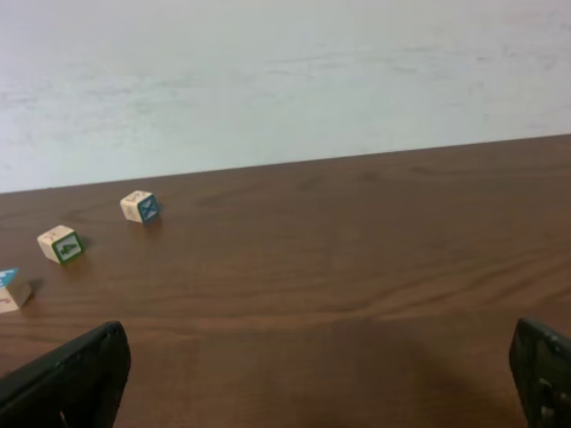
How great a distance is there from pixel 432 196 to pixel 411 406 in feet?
0.956

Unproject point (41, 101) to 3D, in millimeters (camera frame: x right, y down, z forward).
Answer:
(-351, -162, 577)

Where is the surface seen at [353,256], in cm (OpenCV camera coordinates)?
(7.1, 4.3, 39.5)

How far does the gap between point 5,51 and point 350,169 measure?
49.9 cm

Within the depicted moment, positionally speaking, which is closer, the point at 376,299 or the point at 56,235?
the point at 376,299

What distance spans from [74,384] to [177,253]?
1.219 ft

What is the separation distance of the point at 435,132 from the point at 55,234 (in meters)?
0.541

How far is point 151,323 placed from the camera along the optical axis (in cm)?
34.9

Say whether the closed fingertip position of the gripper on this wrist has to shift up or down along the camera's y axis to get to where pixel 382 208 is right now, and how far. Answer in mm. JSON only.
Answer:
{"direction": "up", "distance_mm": 41}

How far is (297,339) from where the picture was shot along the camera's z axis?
12.25 inches

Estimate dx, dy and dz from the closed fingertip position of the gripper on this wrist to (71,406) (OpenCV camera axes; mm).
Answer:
(-49, 4, -14)

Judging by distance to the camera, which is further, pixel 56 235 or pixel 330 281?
pixel 56 235

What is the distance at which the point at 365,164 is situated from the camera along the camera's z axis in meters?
0.582

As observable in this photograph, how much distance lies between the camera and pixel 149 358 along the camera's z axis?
1.038ft

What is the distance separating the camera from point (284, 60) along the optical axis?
0.546 metres

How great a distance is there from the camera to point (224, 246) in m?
0.440

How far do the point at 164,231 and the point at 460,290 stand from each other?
34.3 centimetres

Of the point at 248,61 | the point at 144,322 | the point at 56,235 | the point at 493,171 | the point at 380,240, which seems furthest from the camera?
the point at 248,61

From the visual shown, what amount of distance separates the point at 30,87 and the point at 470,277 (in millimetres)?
622

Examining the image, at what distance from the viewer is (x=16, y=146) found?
2.014 ft

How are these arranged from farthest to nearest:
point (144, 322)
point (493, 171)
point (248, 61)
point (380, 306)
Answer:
point (248, 61) → point (493, 171) → point (144, 322) → point (380, 306)

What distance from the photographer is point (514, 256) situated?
36.1cm

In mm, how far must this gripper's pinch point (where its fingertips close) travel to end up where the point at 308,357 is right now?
214

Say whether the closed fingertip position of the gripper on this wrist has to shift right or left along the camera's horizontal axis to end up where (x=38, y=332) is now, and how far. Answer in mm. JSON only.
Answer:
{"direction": "left", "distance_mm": 227}

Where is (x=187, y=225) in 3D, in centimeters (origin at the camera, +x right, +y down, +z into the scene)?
(-12.1, 1.4, 49.0)

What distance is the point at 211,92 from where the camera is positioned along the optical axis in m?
0.570
